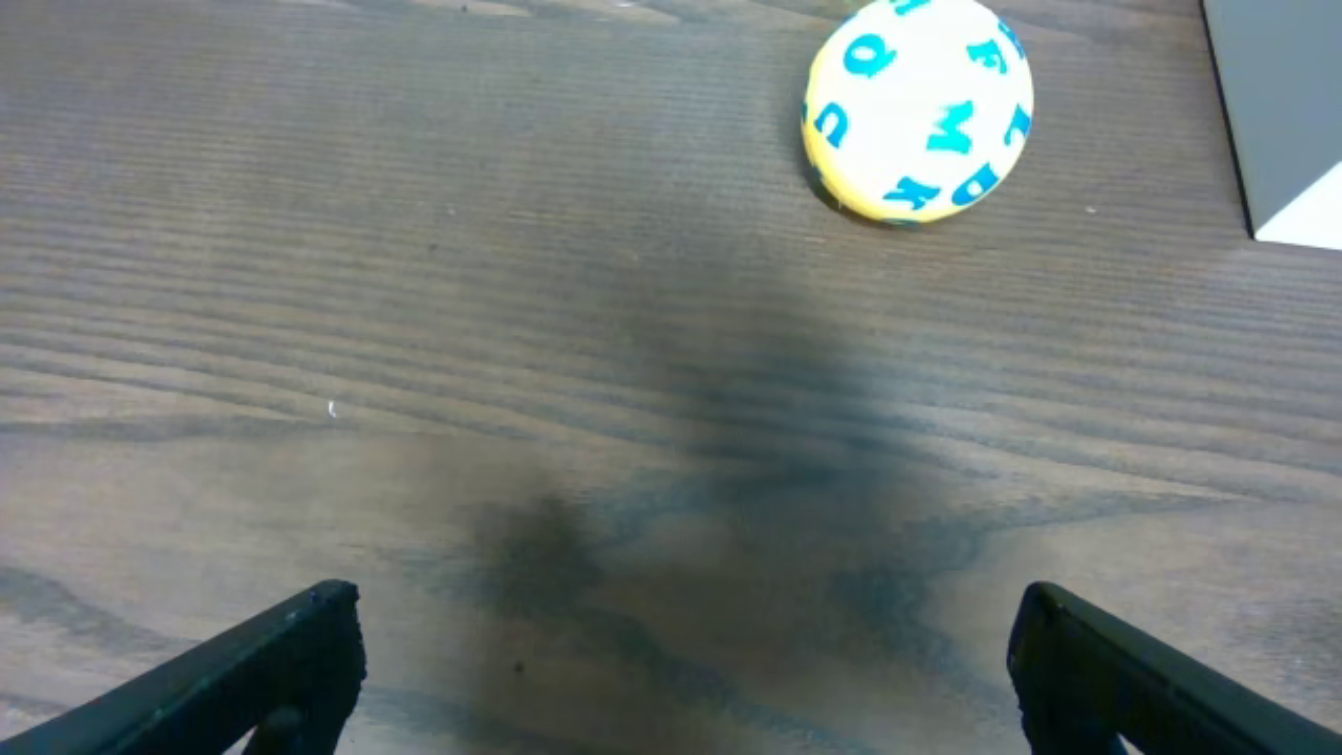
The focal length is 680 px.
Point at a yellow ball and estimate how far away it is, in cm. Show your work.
Position in the image: (919, 91)
Endpoints: (804, 112), (1032, 112)
Size in the image = 1032 - 804 = 228 px
Physical size ≈ 6.2 cm
Distance = focal length × physical size / size in the image = 680 × 6.2 / 228 = 18.5 cm
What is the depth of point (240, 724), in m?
0.073
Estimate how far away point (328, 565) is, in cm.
18.4
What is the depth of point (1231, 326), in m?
0.208
